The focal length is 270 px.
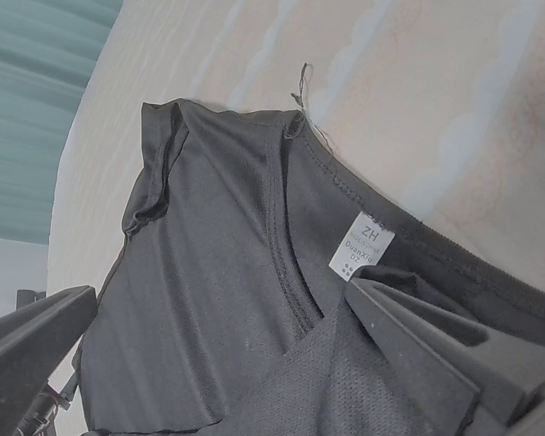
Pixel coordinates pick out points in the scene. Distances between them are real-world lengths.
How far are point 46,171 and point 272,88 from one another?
1.994m

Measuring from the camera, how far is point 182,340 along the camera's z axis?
0.677 ft

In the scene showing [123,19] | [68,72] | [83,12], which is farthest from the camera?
[68,72]

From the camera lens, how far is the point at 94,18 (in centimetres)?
89.5

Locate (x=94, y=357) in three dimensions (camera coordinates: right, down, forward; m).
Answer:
(-0.272, 0.244, 0.371)

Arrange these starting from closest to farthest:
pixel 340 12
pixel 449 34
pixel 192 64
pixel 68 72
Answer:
1. pixel 449 34
2. pixel 340 12
3. pixel 192 64
4. pixel 68 72

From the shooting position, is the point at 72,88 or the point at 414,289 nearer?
the point at 414,289

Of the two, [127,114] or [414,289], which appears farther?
[127,114]

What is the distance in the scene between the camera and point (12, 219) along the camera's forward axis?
157.0 centimetres

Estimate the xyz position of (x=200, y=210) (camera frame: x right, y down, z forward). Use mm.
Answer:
(-58, -5, 218)

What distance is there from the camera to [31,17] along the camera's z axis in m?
0.718

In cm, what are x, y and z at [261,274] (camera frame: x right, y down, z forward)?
(-0.6, 3.4, 16.9)

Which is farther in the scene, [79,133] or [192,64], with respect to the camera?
[79,133]

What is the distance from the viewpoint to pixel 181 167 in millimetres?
244

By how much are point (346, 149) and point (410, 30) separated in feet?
0.243

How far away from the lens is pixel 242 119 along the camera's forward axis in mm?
175

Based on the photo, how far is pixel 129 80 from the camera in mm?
448

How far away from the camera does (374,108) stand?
0.134m

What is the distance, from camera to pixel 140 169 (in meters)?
0.331

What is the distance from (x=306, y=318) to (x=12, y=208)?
2.398 meters

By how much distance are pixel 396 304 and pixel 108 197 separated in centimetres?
46.7

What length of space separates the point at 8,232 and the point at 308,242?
8.699ft

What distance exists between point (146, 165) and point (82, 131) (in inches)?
32.63
